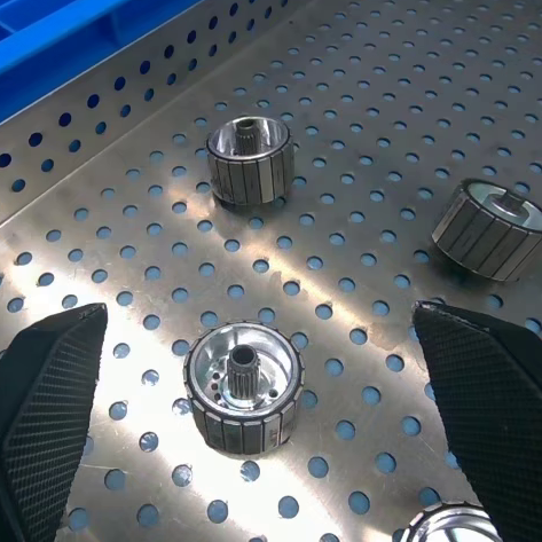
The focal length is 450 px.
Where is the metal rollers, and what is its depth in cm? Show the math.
Location: (244, 386)
Edges: (244, 322), (244, 453)
Span in the image = 453 - 322 = 131 px
Actual span ~ 4.4 cm
Distance from the camera = focal length * actual span / span in the image = 450 * 4.4 / 131 = 15.1 cm
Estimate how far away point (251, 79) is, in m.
0.27
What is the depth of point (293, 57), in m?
0.28
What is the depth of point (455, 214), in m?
0.18
